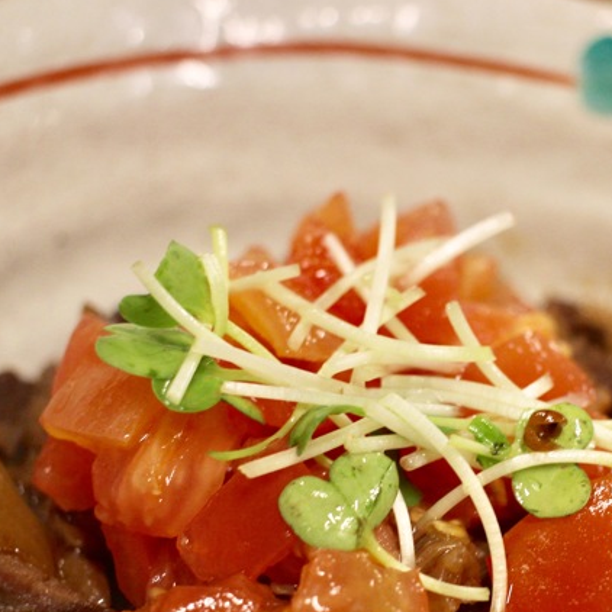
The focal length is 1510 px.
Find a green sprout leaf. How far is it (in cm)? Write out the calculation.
Position in the image: (341, 501)
Endpoints: (289, 525), (398, 474)
Apparent span = sqrt((398 - 289)**2 + (525 - 474)**2) = 120 px
True span ~ 1.2 cm
Distance = focal length * true span / apparent span = 1510 * 1.2 / 120 = 15.1 cm
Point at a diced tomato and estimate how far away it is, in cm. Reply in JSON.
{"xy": [589, 580], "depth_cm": 15.1}
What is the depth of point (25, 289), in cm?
20.2
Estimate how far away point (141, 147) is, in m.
0.21
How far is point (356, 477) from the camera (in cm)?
15.3
